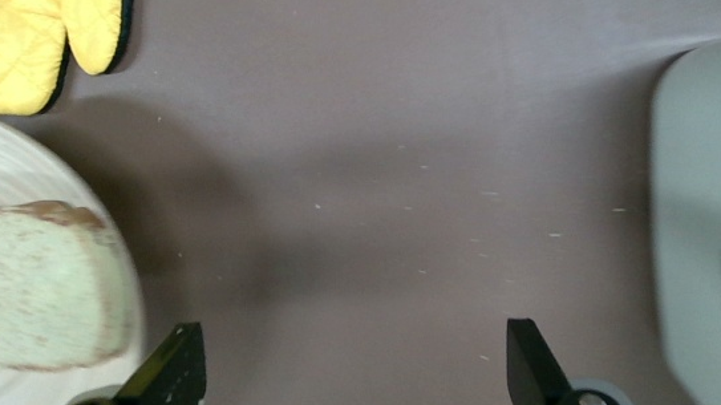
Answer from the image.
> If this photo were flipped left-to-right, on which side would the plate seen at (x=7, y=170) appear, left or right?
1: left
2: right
2
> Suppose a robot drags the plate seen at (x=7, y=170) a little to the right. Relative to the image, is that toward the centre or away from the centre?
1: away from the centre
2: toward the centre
2
